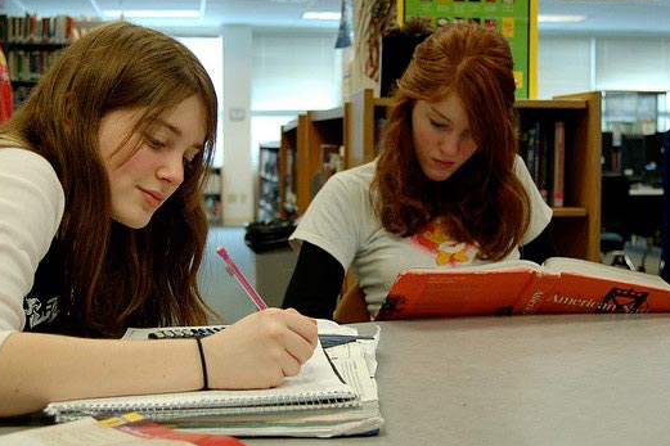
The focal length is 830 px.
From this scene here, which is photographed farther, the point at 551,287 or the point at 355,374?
the point at 551,287

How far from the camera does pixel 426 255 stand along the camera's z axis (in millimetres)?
1592

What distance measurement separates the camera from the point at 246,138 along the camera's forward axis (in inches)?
436

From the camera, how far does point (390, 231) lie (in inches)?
63.1

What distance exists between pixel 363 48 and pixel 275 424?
199 centimetres

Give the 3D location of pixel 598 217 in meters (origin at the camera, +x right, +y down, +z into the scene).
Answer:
(0.71, -0.01, 2.23)

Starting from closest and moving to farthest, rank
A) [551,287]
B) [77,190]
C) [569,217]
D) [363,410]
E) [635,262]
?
[363,410] < [77,190] < [551,287] < [569,217] < [635,262]

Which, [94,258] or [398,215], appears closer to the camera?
[94,258]

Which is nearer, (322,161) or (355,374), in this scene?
(355,374)

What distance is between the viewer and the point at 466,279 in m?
1.17

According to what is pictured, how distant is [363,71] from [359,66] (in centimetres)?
8

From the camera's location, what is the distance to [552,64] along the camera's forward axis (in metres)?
11.3

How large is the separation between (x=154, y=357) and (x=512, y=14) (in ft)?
6.53

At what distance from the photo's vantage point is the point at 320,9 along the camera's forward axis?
9661 millimetres

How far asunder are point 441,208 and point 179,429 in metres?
1.04

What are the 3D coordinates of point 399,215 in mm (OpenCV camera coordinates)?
(123, -15, 1597)

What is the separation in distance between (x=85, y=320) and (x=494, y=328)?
0.56m

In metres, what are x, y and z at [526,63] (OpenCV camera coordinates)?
(0.57, -0.47, 2.46)

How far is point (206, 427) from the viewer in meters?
0.70

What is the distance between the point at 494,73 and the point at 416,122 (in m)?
0.18

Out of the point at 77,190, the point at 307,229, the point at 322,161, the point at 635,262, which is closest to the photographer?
the point at 77,190

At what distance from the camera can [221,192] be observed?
11.1 m

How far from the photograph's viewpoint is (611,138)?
7.29 meters
